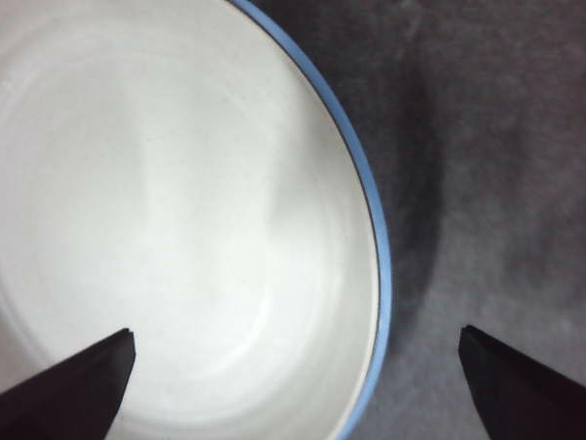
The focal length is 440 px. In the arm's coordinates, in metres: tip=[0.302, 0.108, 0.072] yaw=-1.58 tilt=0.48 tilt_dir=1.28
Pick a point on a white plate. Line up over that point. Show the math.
White plate: pixel (161, 226)
Where the gripper would land: (344, 299)
Offset right in the image ≈ -0.082 m
Offset up in the image ≈ 0.016 m
Image right, in the arm's axes = (cos(yaw), sin(yaw)) = (cos(-1.58), sin(-1.58)) = (-0.009, -1.000)
Image up, in the arm's axes = (-sin(yaw), cos(yaw)) = (1.000, -0.009)
Move = offset right × image right + offset up × image up = -0.082 × (-0.009, -1.000) + 0.016 × (1.000, -0.009) = (0.017, 0.082) m
Goal = tip + move = (0.302, 0.108) + (0.017, 0.082) = (0.319, 0.190) m
Distance to move = √(0.017² + 0.082²) = 0.084 m
Lined up before the move (within 0.02 m)? 0.084 ≥ 0.02, so no
